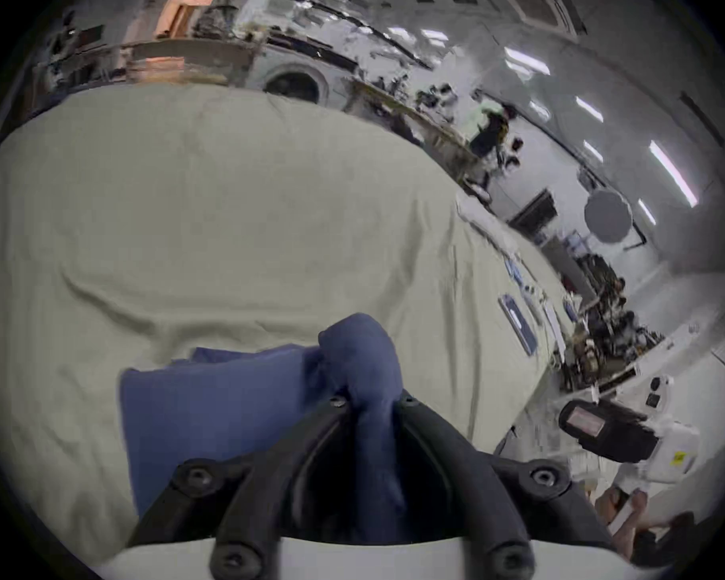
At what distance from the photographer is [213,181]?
9.25 inches

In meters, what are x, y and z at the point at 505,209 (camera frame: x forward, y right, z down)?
(4.096, 3.103, -1.752)

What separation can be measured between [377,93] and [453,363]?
1620 millimetres

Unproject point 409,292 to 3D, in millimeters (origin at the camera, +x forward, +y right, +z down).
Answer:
(305, 64, 4)

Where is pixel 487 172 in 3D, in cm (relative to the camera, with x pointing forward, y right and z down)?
(338.5, 228.4, -215.9)

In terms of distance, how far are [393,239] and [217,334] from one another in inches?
11.30

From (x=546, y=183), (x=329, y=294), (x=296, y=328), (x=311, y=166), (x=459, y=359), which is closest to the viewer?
(x=296, y=328)

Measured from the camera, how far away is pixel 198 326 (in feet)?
0.49

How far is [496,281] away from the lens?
496 mm

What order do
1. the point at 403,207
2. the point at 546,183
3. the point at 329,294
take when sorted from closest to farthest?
the point at 329,294 < the point at 403,207 < the point at 546,183

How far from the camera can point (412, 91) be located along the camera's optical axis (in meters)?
4.65

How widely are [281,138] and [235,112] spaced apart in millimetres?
172

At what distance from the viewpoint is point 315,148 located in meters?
0.42

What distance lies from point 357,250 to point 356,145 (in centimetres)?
43.5

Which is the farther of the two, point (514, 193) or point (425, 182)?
point (514, 193)

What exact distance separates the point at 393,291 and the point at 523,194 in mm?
5311

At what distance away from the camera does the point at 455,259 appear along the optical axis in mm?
437

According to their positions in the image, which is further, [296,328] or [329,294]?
[329,294]

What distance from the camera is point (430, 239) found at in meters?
0.43

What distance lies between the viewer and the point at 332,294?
0.24 m

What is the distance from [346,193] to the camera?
1.208 ft

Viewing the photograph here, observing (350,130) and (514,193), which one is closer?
(350,130)

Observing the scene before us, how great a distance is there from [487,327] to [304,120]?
0.69 meters
